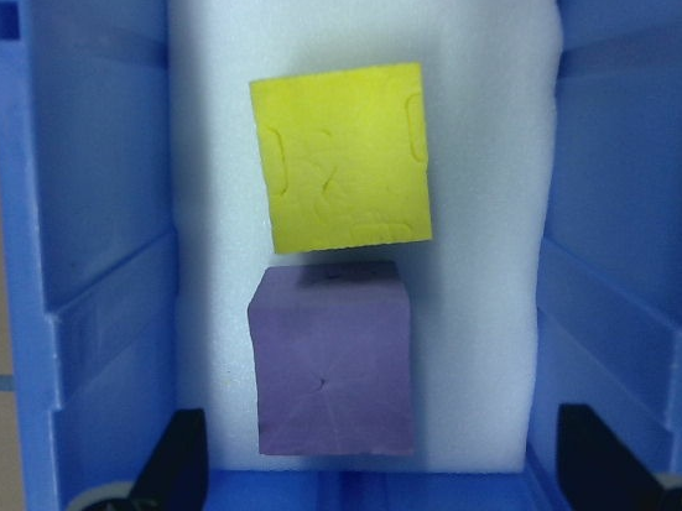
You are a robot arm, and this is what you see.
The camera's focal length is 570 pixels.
Side to side, the width of the yellow block at column 342, row 156 is about 58 mm.
Side to side, the width of the purple block at column 329, row 379 is about 57 mm.
The Euclidean distance from the purple block at column 329, row 379 to the yellow block at column 342, row 156 measures 83 mm.
The physical length of the purple block at column 329, row 379 comes to roughly 81 mm.
